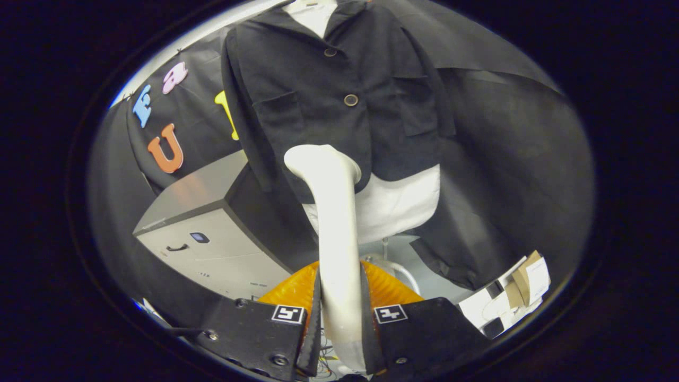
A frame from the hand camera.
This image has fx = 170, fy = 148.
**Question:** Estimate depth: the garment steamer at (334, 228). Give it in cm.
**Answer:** 13.1cm.

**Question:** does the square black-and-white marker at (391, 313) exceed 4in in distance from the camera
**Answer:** No.

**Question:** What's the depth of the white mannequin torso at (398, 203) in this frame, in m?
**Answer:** 0.364m.

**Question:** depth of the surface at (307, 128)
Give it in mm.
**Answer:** 257mm.

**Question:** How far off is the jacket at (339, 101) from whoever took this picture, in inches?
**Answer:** 9.5in.

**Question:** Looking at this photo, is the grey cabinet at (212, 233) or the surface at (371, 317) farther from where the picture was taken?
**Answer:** The grey cabinet at (212, 233).

